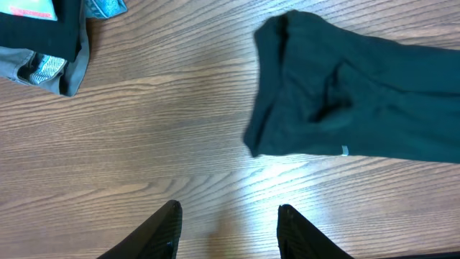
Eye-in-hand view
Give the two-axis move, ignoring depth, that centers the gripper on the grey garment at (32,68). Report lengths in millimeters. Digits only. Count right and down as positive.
-230, -18
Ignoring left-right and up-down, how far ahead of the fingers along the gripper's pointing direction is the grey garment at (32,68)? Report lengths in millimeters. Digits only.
201
